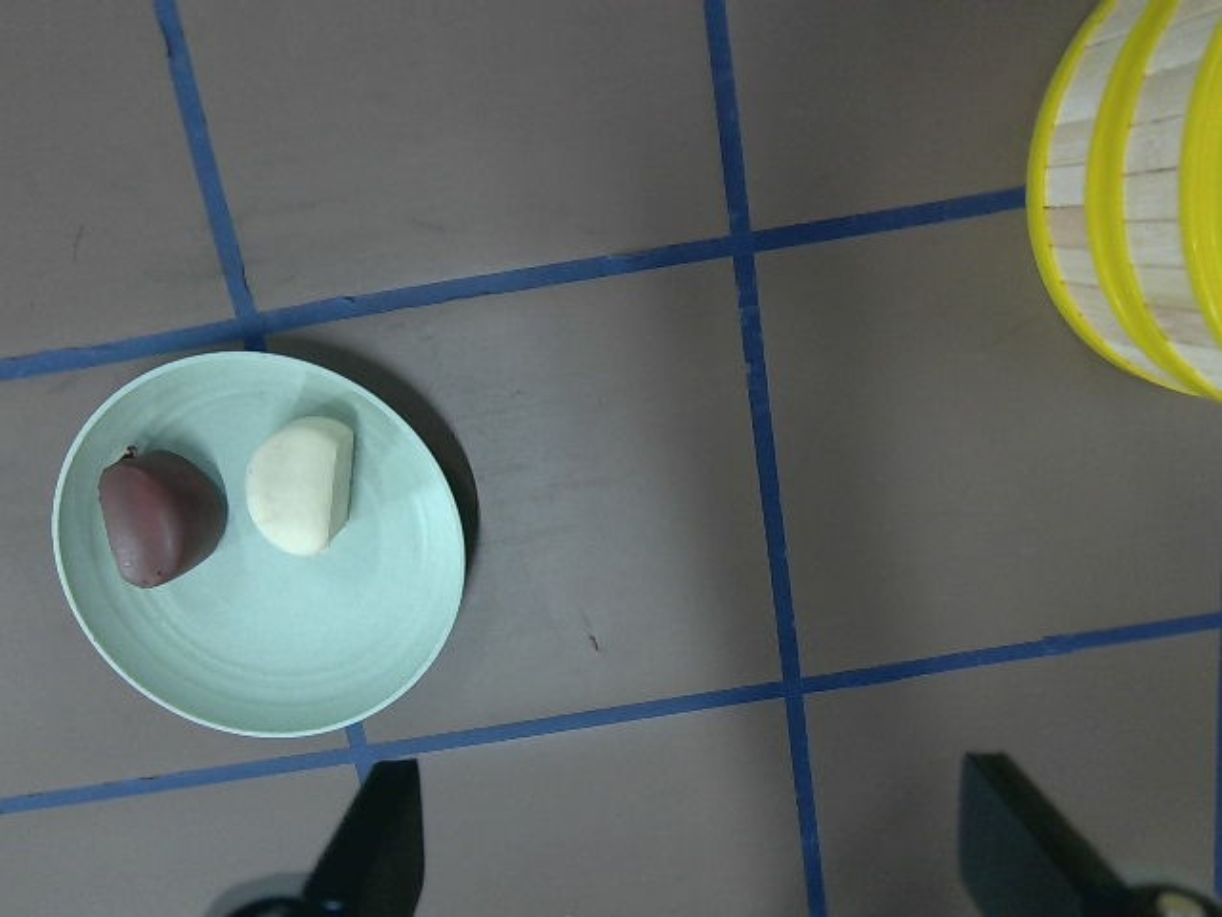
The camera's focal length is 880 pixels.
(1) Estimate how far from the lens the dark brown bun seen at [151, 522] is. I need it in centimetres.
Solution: 41
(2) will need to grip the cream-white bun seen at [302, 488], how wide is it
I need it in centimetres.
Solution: 5
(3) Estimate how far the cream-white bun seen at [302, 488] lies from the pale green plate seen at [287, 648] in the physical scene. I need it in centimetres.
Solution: 11
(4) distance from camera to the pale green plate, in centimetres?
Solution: 46
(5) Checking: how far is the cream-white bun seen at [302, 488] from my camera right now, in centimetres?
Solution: 40
